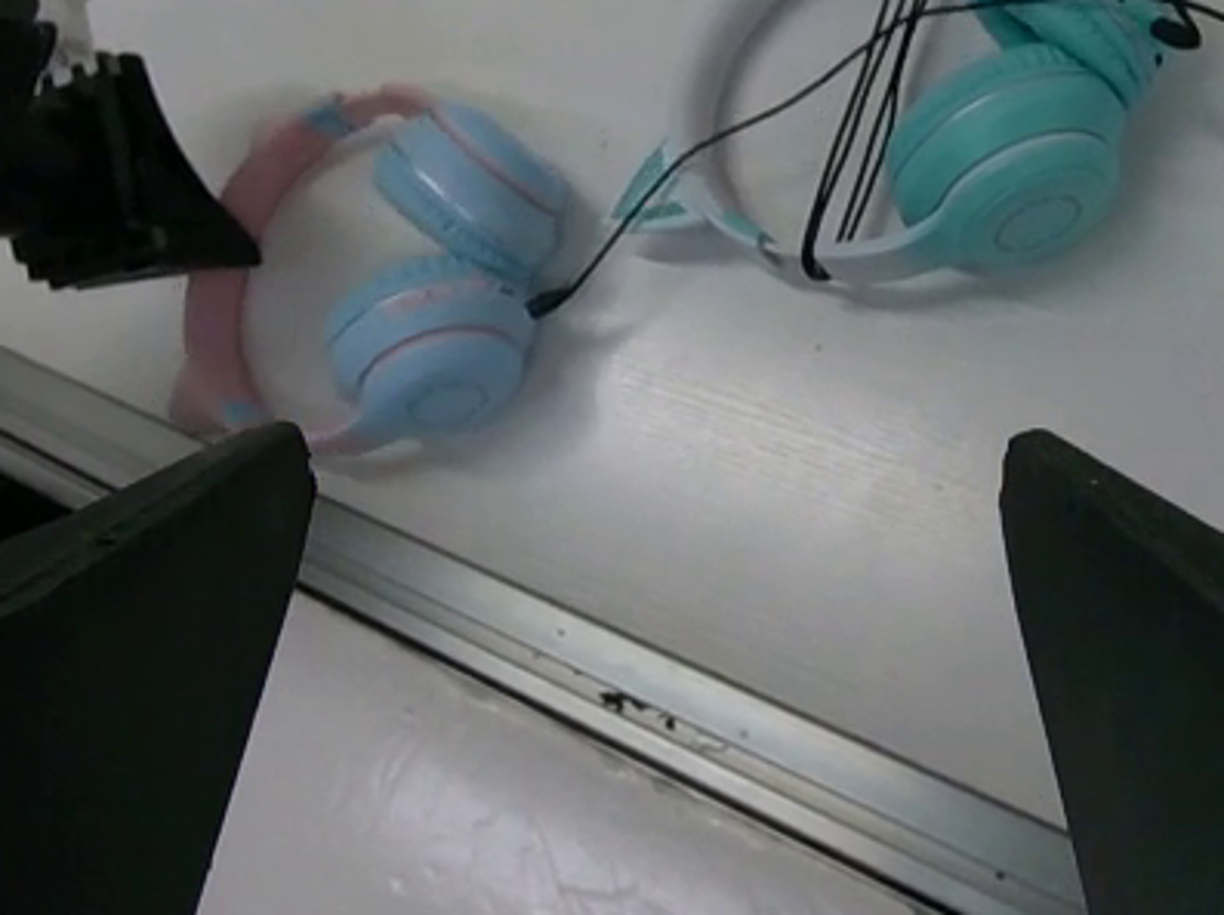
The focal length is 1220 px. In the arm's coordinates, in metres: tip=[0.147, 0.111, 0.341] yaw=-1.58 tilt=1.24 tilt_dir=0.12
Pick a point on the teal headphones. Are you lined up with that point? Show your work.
Teal headphones: pixel (1009, 149)
Spot straight below the gripper: (1017, 638)
Gap right in the picture ≈ 0.022 m
Gap up in the picture ≈ 0.157 m
Picture right, in the arm's axes = (cos(yaw), sin(yaw)) = (cos(-1.58), sin(-1.58)) = (-0.009, -1.000)
Picture up, in the arm's axes = (-sin(yaw), cos(yaw)) = (1.000, -0.009)
Move = gap right × picture right + gap up × picture up = 0.022 × (-0.009, -1.000) + 0.157 × (1.000, -0.009) = (0.157, -0.023) m
New position = tip + move = (0.147, 0.111) + (0.157, -0.023) = (0.304, 0.088) m
Length of the move = √(0.157² + (-0.023)²) = 0.159 m
Lined up (within 0.02 m)? 0.159 ≥ 0.02, so no
